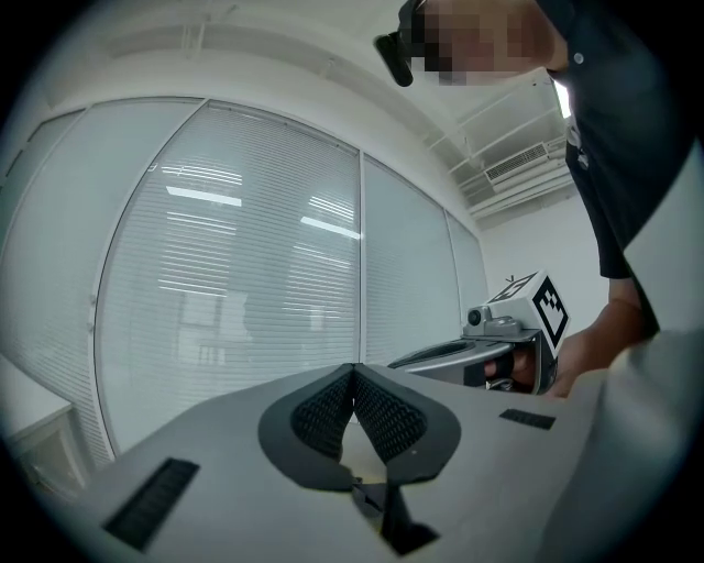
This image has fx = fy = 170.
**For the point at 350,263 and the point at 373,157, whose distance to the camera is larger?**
the point at 373,157

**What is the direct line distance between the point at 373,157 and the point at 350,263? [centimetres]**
92.9 centimeters

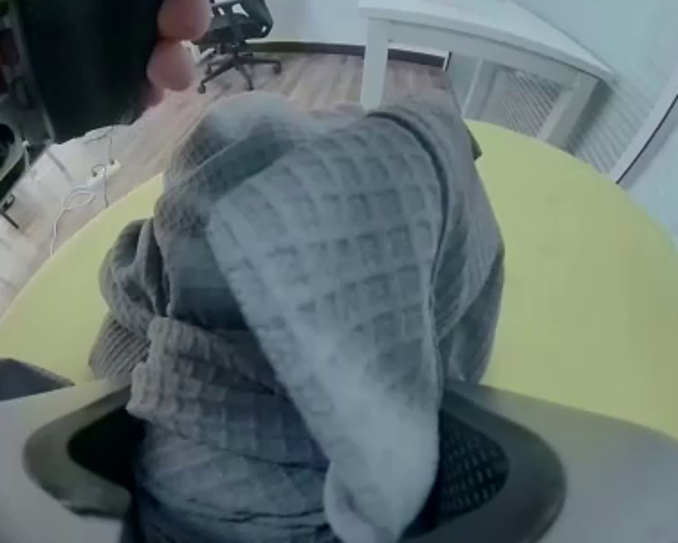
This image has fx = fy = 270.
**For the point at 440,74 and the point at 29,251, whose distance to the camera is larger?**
the point at 440,74

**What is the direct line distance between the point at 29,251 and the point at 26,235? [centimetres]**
16.7 centimeters

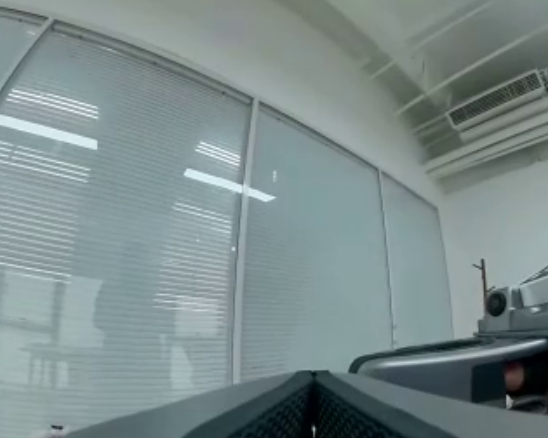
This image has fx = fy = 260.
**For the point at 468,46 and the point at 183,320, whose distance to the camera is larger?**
the point at 468,46

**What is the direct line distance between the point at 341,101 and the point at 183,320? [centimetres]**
185.5 centimeters

